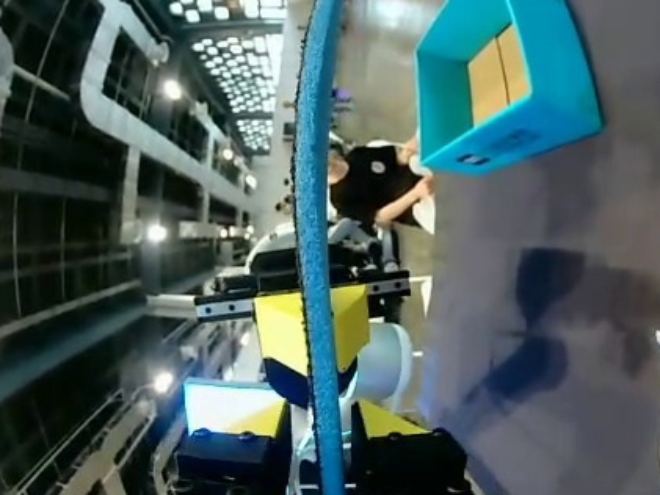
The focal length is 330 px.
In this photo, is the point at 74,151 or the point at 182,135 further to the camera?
the point at 182,135

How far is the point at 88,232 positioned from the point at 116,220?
788mm

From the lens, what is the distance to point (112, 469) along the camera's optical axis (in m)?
3.995

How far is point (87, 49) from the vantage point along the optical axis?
356.3 cm

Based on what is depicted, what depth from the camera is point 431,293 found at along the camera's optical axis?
891 mm

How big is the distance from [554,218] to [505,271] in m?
0.159

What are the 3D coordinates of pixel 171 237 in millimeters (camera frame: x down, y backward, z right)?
(-297, -7015, -3643)

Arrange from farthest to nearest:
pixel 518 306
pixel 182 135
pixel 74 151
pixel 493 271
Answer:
pixel 182 135 > pixel 74 151 > pixel 493 271 > pixel 518 306

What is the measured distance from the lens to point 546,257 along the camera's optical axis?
438 mm

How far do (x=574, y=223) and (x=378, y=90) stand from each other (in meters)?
4.675

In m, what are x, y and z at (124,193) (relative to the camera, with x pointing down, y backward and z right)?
(-1.134, -5.426, -3.924)

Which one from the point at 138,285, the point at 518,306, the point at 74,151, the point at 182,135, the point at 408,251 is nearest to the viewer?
the point at 518,306

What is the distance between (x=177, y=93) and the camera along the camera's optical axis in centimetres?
660.2

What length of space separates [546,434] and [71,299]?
19.415 ft

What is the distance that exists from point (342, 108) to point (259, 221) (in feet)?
10.415

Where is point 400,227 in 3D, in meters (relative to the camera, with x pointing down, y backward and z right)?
(-0.224, -3.600, 0.779)

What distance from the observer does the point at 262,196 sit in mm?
7529

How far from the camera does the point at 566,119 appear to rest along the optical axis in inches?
12.47

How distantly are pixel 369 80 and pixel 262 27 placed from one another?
11.056 ft

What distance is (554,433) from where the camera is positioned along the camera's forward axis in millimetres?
348

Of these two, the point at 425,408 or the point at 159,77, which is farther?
the point at 159,77

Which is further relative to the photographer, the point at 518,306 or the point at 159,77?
the point at 159,77

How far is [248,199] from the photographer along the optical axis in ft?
24.940
